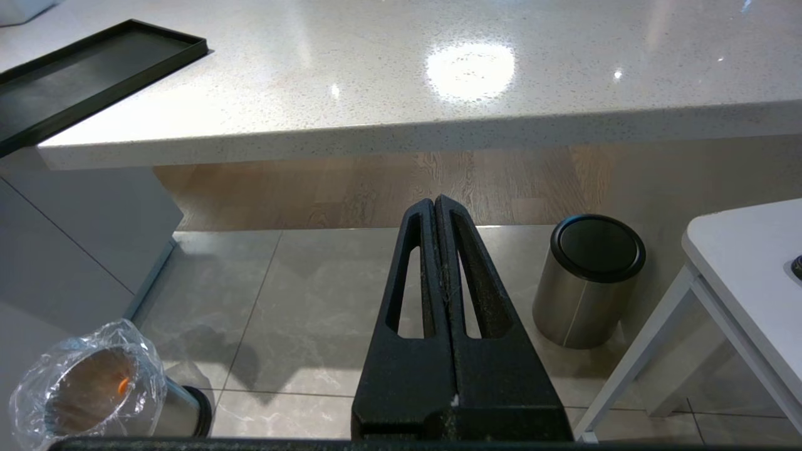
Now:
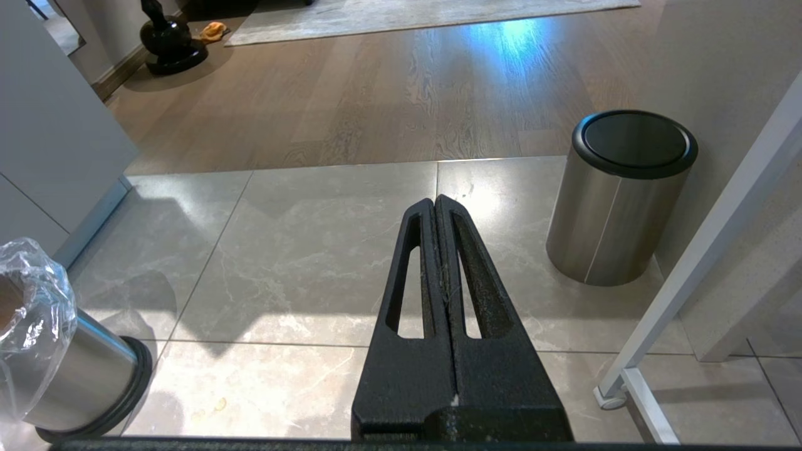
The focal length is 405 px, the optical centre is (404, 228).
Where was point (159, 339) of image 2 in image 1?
[215, 389]
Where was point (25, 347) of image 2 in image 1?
[136, 412]
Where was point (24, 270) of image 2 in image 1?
[125, 347]
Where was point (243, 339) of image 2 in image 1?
[285, 390]
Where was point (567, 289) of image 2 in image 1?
[548, 350]
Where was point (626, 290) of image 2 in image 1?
[595, 353]
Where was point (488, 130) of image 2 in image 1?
[486, 197]
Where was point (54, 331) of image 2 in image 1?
[153, 397]
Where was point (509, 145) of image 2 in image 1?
[504, 212]
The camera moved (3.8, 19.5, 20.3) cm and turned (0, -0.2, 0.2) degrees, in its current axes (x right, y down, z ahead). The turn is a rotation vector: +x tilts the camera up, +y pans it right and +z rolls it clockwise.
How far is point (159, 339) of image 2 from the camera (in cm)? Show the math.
Same point in image 1: (215, 389)
Lens distortion: small
Corrected for the turn = (215, 389) rotated by (0, 0.2, -0.2) degrees = (217, 389)
Shift in x = 217 - 159 = 58 px
Pixels from centre = 217 - 404 = -187 px
Depth = (focal length × move right - pixels from centre × move ahead) / shift = (405 × 3.8 - (-187) × 20.3) / 58 = (1539 - (-3796.1)) / 58 = 5335.1 / 58 = 92.0 cm
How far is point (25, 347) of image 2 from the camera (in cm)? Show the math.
Same point in image 1: (136, 412)
Lens distortion: small
Corrected for the turn = (136, 412) rotated by (0, 0.2, -0.2) degrees = (139, 413)
Shift in x = 139 - 25 = 114 px
Pixels from centre = 139 - 404 = -265 px
Depth = (focal length × move right - pixels from centre × move ahead) / shift = (405 × 3.8 - (-265) × 20.3) / 114 = (1539 - (-5379.5)) / 114 = 6918.5 / 114 = 60.7 cm
